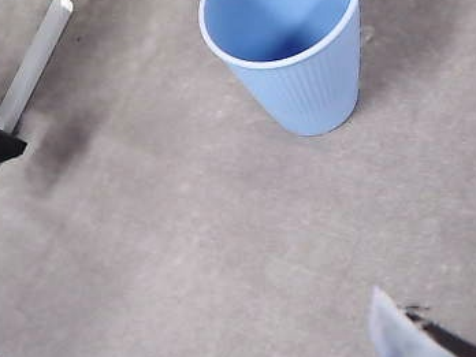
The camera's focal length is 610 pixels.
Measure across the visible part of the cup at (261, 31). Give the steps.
Actual size ≈ 7.8 cm
Edges: (201, 30), (358, 33)
Size in pixels = sqrt((358 - 201)^2 + (33 - 30)^2) = 157 px
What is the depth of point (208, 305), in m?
0.388
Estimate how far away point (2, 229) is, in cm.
47.3
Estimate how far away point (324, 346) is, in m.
0.353
